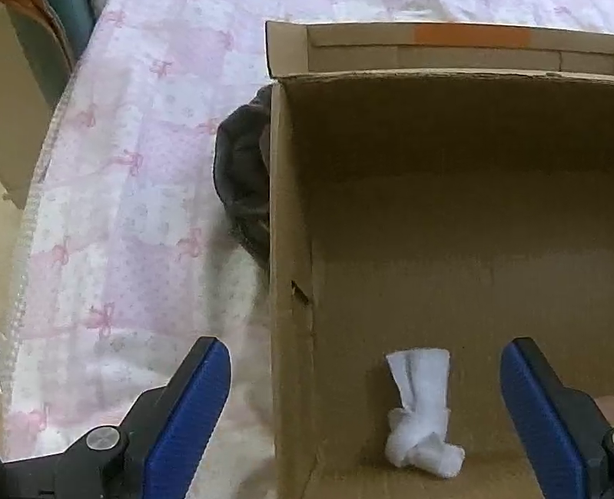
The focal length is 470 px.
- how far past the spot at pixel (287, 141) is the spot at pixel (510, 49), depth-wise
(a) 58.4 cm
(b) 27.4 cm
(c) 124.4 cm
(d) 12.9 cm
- (d) 12.9 cm
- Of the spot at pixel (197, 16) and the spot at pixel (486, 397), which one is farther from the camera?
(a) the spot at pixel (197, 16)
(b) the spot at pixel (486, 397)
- (a) the spot at pixel (197, 16)
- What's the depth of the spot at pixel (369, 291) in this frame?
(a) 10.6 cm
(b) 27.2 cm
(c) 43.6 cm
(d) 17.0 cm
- (b) 27.2 cm
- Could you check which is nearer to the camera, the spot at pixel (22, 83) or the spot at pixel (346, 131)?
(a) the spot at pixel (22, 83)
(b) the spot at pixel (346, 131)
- (b) the spot at pixel (346, 131)
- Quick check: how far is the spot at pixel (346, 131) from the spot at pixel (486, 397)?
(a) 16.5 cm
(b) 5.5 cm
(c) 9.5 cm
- (a) 16.5 cm
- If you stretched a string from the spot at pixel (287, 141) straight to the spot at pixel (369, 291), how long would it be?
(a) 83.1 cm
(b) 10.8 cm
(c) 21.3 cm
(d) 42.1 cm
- (b) 10.8 cm
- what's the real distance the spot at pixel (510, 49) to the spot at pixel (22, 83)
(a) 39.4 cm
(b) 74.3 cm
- (b) 74.3 cm
